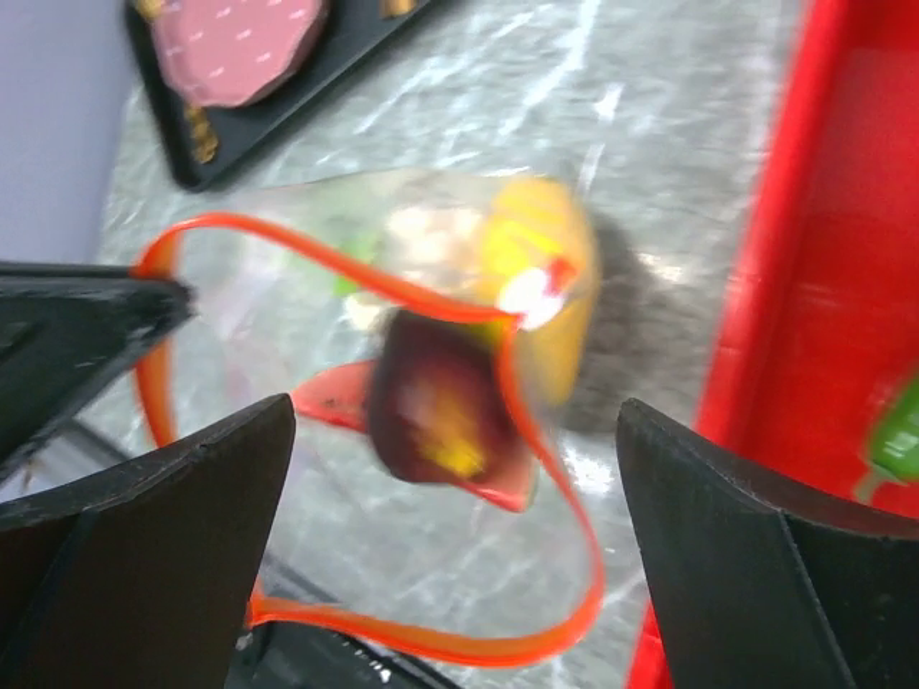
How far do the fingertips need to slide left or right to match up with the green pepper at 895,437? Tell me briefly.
My estimate is 0.208 meters right.
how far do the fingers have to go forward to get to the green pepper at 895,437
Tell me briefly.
I'd say 0.056 meters.
